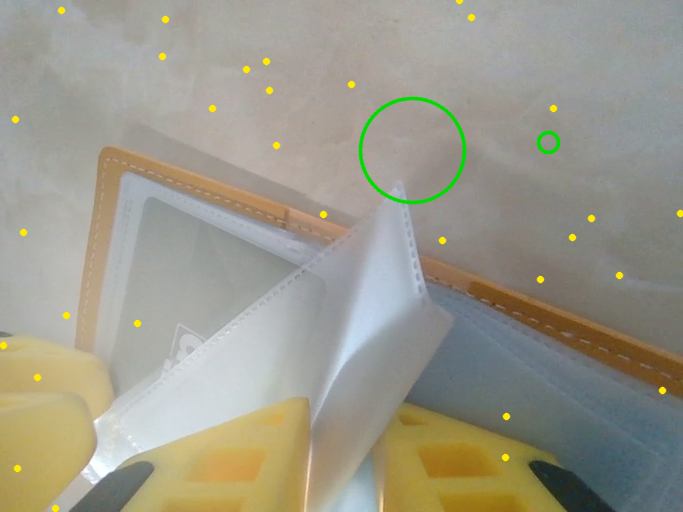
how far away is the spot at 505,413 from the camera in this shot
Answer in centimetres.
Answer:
Roughly 7.9 cm from the viewpoint.
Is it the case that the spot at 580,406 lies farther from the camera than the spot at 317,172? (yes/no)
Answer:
No.
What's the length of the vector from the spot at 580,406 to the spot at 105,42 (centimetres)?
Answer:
roughly 15.3 cm
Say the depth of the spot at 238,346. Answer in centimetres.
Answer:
I'd estimate 10.2 cm.
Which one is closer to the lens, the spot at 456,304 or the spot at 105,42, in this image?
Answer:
The spot at 456,304 is closer to the camera.
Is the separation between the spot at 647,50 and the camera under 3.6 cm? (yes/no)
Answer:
No.
